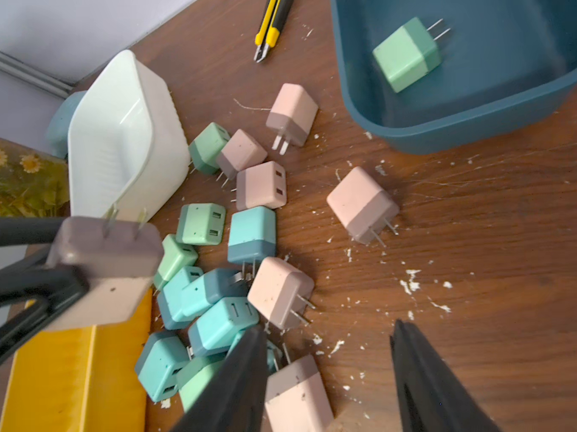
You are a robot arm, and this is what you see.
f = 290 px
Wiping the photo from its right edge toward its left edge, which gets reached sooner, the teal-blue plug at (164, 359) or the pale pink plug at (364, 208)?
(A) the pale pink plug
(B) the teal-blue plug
A

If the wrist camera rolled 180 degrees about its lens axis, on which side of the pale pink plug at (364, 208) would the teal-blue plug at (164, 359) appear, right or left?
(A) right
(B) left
A

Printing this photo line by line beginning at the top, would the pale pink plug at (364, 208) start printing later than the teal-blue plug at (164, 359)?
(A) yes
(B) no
B

